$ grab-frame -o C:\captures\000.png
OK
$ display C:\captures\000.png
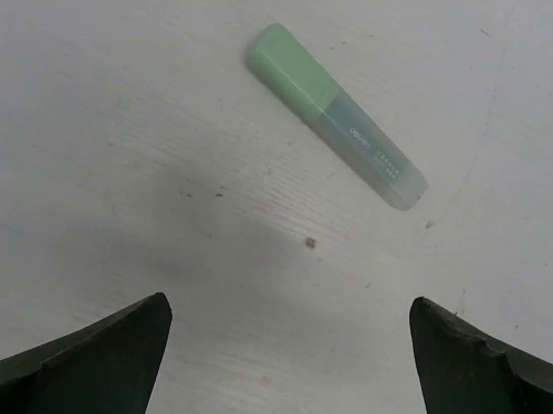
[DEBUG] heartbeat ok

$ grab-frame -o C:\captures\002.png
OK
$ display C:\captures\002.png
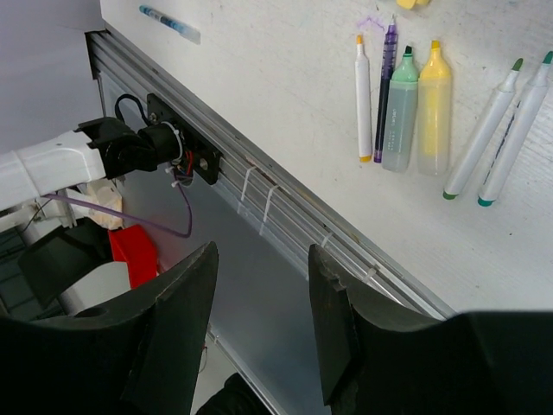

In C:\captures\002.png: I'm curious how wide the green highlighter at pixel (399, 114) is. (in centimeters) 2.3 cm
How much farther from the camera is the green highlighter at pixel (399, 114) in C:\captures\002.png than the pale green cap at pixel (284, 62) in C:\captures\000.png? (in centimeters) 7.0 cm
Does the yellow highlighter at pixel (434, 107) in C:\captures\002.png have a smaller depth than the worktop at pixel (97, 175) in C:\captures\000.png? Nope
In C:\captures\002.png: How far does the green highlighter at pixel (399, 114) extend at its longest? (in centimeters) 10.3 cm
